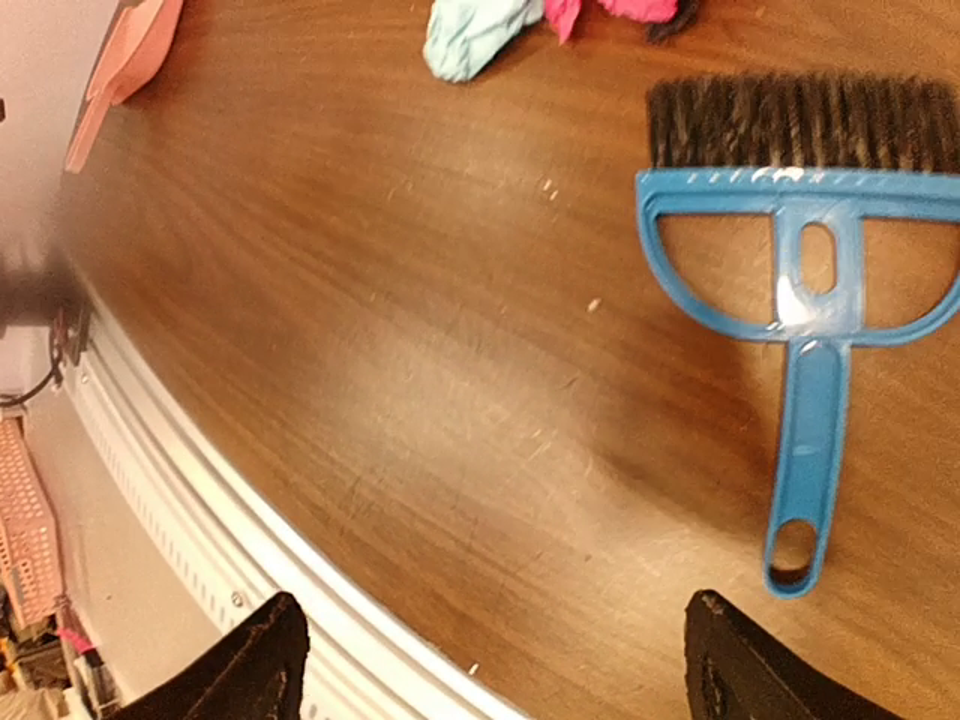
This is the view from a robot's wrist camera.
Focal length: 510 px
1. What's the forward offset of the blue hand brush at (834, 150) from the fingertips along the tool axis?
Options: 1 in | 3 in
3 in
2. Before grasping the blue hand brush, what lateral and vertical alignment move is needed?
Options: 4 in right, 4 in down | 4 in right, 4 in up | 4 in left, 4 in up | 4 in left, 4 in down
4 in right, 4 in up
3. What lateral correction lines the TCP up with the pink dustpan?
Options: 11 in right | 11 in left
11 in left
4. What's the image-vertical offset of the pink dustpan from the gripper's line in the wrist camera?
Options: 8 in up | 8 in down
8 in up
